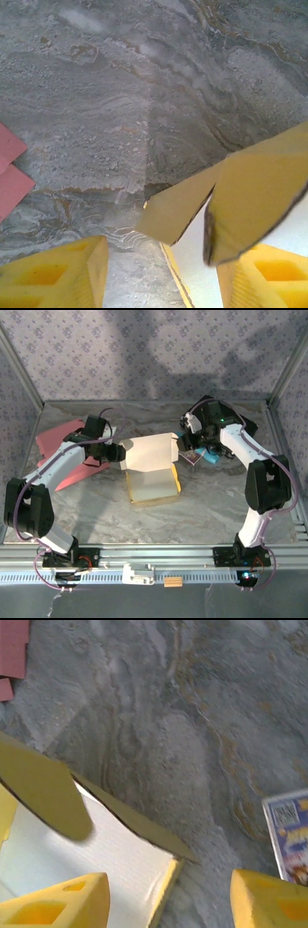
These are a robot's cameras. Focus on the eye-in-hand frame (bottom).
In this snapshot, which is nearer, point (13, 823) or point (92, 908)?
point (92, 908)

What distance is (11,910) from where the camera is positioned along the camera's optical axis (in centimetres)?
6.8

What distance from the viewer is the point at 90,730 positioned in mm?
280

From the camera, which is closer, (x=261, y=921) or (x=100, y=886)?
(x=261, y=921)

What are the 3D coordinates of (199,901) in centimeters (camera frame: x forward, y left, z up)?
(21.1, -3.5, -9.7)

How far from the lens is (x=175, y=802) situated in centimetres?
23.0

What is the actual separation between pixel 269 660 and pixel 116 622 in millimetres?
157

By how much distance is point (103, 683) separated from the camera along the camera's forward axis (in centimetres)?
28.0

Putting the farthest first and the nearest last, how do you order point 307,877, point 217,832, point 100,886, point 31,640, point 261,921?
point 31,640 → point 217,832 → point 307,877 → point 100,886 → point 261,921

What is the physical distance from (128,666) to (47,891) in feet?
0.764

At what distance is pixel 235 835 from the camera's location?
0.205m

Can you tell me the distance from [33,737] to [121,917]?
0.687 feet

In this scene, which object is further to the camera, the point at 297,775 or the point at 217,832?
the point at 217,832

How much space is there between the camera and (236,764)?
0.211 m

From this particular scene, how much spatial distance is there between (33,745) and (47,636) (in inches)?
4.99

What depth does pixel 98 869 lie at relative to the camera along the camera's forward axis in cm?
25.7

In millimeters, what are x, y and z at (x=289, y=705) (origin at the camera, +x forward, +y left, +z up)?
(199, -98, 50)

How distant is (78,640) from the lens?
0.992 ft

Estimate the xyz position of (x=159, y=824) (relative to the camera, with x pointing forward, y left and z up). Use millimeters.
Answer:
(232, -5, -42)

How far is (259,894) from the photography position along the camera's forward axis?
70 millimetres

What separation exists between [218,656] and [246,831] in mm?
142

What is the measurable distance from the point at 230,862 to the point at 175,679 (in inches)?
6.18

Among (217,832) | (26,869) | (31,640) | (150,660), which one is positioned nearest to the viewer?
(217,832)
